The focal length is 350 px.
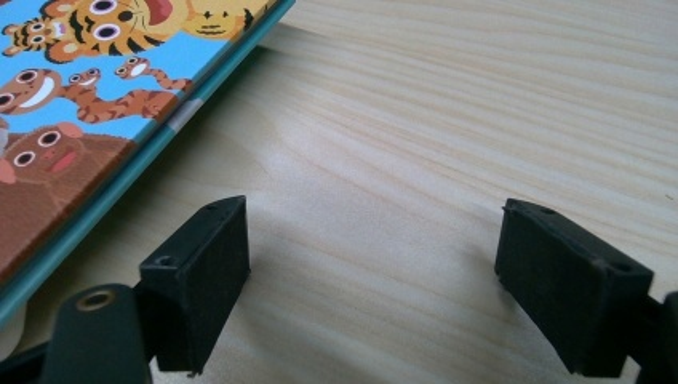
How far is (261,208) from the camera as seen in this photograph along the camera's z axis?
11.3 centimetres

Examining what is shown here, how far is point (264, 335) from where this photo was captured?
0.306ft

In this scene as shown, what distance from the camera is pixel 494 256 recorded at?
0.104 m

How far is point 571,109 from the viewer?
134 millimetres

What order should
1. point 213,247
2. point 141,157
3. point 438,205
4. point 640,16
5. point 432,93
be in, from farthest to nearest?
point 640,16 > point 432,93 > point 438,205 > point 141,157 > point 213,247

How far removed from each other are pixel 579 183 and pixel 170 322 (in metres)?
0.128

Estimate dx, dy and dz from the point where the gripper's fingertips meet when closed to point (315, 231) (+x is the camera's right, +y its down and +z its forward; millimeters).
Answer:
(-16, 6, -4)

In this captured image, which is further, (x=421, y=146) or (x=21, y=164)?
(x=421, y=146)

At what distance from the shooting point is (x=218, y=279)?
0.233 feet

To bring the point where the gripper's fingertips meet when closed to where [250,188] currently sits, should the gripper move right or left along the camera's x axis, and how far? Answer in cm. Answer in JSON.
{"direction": "left", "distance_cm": 3.8}

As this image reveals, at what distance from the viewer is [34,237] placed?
74 mm

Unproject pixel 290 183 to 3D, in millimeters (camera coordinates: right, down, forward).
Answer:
(-16, -3, 117)

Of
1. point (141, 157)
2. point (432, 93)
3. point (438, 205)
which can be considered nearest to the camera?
point (141, 157)

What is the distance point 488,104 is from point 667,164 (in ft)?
0.208

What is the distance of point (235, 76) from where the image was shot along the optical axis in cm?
14.3

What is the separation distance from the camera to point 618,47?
15.2 cm

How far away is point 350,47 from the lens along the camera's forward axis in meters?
0.153

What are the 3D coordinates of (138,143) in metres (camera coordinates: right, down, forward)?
(-0.052, -0.013, 0.090)

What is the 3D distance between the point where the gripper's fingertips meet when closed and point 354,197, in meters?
0.006

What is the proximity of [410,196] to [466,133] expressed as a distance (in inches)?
1.39

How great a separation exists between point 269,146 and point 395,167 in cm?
4.6

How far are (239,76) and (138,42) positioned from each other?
0.138ft

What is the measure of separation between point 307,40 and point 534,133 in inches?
3.99

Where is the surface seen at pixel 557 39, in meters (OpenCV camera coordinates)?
(0.099, -0.069, 0.155)

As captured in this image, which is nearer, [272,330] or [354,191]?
[272,330]

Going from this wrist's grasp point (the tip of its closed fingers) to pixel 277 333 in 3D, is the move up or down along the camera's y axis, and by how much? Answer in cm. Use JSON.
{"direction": "down", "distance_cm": 3.2}

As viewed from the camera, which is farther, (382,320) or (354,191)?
(354,191)
